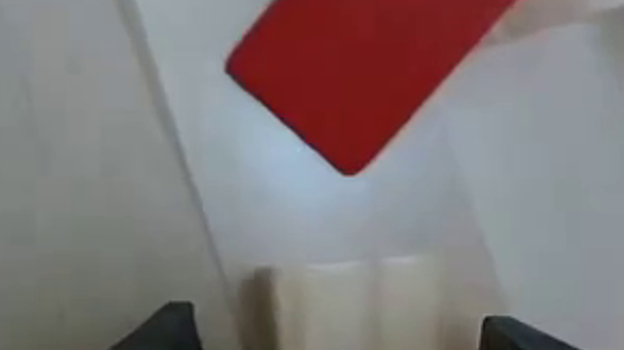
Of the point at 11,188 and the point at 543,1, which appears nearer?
the point at 11,188

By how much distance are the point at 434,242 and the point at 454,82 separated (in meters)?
0.027

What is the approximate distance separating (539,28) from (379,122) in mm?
33

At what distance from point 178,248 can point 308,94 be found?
3.1 cm

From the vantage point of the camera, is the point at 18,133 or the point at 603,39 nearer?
the point at 18,133

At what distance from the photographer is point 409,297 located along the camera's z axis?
0.359 feet

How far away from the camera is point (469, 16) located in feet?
0.372

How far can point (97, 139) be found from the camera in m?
0.105

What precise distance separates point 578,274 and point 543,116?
2.7cm

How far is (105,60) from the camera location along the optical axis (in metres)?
0.107

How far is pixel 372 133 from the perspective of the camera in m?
0.113

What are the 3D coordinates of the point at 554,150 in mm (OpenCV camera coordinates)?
(40, -4, 119)

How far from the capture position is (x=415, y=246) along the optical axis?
0.367 ft

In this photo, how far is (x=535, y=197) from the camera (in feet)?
0.384

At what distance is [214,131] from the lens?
0.356 ft

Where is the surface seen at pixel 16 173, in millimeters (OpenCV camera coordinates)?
(-44, 0, 102)

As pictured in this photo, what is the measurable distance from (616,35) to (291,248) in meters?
0.067

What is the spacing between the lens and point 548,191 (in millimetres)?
118

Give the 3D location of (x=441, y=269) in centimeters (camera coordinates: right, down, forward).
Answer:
(2.1, 1.5, 11.2)
